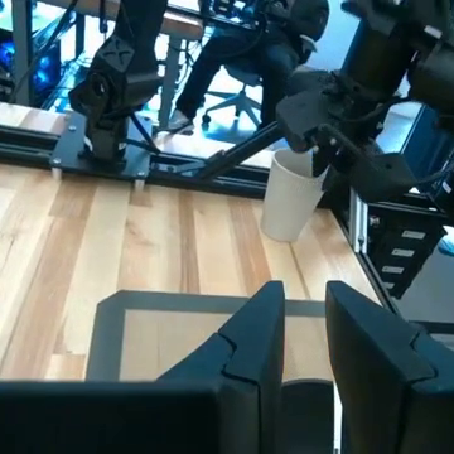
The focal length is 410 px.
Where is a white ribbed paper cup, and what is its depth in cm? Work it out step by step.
Location: (294, 193)
Edge pixels: (267, 191), (318, 201)
Size in the image = sqrt((318 - 267)^2 + (201 - 191)^2) = 52 px
Real size: about 6.9 cm
Distance from the camera = focal length * real size / size in the image = 410 * 6.9 / 52 = 54.4 cm
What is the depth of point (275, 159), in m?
0.53
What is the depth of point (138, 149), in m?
0.61
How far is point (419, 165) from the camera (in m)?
3.00
